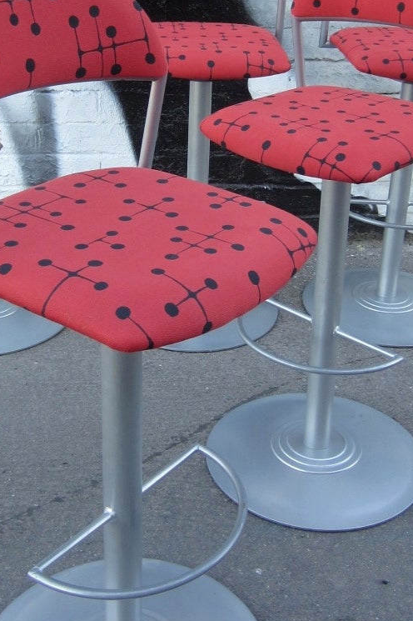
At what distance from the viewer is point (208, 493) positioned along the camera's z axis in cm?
194

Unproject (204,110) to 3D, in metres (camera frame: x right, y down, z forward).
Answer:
(-0.01, -0.52, 2.29)

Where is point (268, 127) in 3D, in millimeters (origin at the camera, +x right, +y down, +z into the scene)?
(113, -333, 1595)

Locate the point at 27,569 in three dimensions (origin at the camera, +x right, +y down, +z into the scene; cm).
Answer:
(-33, 47, 176)

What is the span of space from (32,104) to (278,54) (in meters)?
0.97

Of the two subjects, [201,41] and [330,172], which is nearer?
[330,172]

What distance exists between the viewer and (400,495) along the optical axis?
192 centimetres

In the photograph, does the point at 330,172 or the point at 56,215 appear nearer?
the point at 56,215

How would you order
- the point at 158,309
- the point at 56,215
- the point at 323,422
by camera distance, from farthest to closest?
the point at 323,422, the point at 56,215, the point at 158,309

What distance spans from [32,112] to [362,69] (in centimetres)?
111

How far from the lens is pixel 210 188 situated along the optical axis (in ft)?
4.46

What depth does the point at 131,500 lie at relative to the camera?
136 centimetres

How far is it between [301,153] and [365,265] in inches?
57.0

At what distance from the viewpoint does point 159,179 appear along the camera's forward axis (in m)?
1.38

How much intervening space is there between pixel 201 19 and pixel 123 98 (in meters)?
0.35

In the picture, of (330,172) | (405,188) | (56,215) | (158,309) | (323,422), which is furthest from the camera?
(405,188)

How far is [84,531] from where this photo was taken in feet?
4.33

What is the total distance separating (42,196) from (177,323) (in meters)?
0.38

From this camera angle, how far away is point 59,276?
108cm

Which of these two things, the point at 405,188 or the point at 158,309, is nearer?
the point at 158,309

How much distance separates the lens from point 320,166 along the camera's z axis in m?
1.50

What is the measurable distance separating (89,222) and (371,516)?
3.19 feet

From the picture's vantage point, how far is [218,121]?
5.36 ft
